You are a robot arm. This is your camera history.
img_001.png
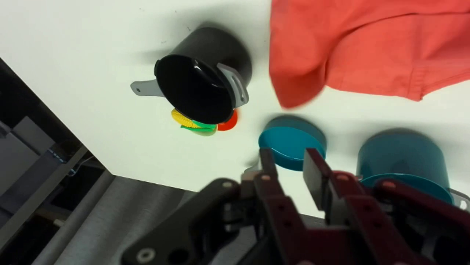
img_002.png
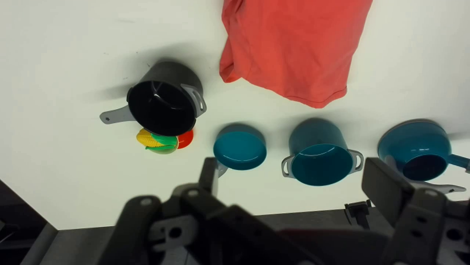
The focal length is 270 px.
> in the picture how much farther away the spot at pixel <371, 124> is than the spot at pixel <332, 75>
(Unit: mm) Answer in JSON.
{"estimate_mm": 93}
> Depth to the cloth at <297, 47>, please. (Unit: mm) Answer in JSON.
{"estimate_mm": 430}
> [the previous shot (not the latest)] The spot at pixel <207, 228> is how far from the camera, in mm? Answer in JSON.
{"estimate_mm": 100}
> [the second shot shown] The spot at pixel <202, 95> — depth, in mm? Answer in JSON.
{"estimate_mm": 502}
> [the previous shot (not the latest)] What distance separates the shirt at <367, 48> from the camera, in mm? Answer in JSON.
{"estimate_mm": 304}
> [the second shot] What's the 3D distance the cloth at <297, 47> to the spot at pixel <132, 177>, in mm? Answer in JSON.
{"estimate_mm": 521}
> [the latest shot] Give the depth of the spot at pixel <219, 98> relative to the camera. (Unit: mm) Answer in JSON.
{"estimate_mm": 525}
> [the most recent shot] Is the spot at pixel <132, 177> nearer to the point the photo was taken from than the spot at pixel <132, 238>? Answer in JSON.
{"estimate": false}
